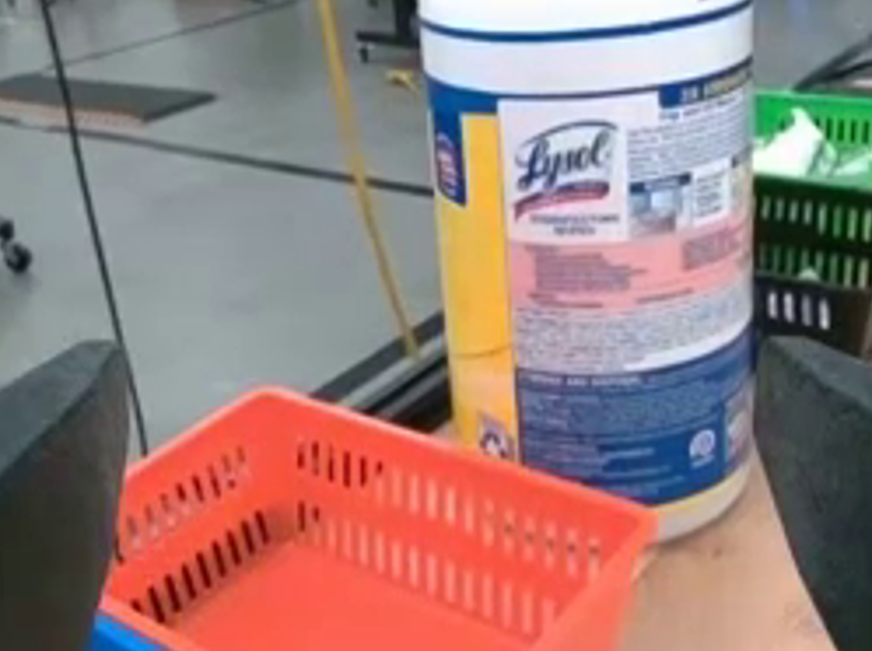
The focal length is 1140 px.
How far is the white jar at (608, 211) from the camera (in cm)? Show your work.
Actual span ≈ 9.9 cm
Edges: (439, 211), (754, 211)
Apparent span = 754 - 439 = 315 px
Depth = focal length · actual span / apparent span = 1140 · 9.9 / 315 = 35.8 cm
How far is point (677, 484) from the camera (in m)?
0.378
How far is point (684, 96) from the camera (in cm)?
33.0
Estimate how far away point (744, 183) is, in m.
0.357
